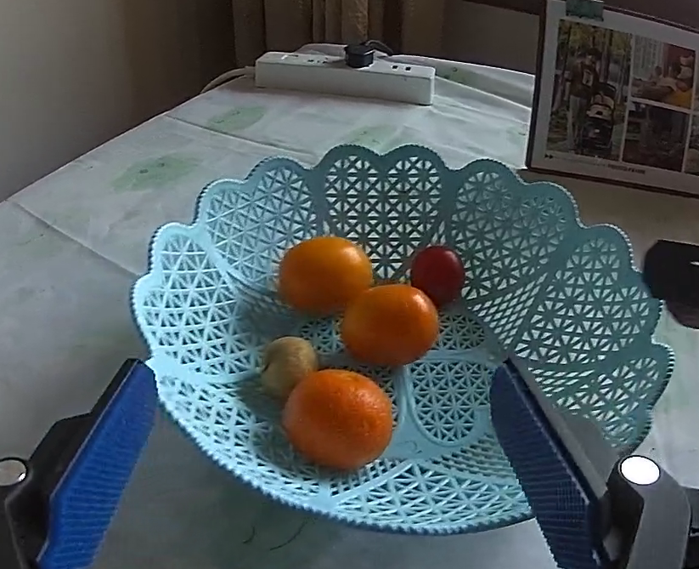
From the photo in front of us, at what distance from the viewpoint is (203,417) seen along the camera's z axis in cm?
16.9

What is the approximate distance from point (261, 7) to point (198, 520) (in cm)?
81.7

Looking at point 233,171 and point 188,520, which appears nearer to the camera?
point 188,520

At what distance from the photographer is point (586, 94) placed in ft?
1.216

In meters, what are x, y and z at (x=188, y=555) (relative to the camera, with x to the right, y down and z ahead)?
(-0.055, 0.098, 0.162)

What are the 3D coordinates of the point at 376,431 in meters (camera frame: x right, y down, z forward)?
(0.010, 0.051, 0.176)

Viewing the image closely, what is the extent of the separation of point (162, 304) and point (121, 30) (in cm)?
64.9

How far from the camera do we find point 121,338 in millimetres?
239

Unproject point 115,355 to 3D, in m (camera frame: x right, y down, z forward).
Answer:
(-0.111, 0.036, 0.230)

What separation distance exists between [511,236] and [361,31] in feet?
1.932

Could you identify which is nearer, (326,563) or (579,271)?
(326,563)

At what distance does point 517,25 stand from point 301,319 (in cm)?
75.0

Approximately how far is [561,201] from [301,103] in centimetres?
30.7

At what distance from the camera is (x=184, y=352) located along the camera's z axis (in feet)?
0.636

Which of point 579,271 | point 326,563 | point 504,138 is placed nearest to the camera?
point 326,563

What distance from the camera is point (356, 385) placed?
0.183 meters

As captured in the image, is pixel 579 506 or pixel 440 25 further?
pixel 440 25

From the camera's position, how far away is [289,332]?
0.246m

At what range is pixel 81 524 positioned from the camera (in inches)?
2.84

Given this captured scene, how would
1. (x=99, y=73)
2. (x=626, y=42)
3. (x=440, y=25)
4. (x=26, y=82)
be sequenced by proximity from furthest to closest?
(x=440, y=25) > (x=99, y=73) > (x=26, y=82) > (x=626, y=42)

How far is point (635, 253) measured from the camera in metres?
0.317

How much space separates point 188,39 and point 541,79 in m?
0.632

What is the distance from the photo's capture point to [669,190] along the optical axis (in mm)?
387
